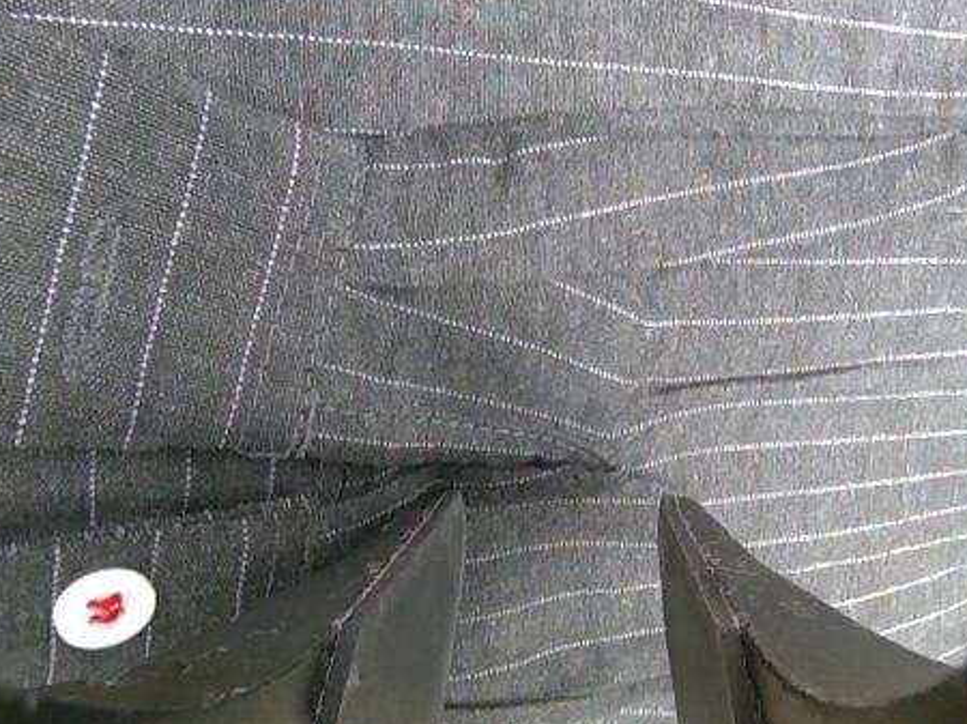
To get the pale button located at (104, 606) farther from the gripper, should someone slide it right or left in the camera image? Left.
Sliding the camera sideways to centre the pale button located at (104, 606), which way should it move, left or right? Left.
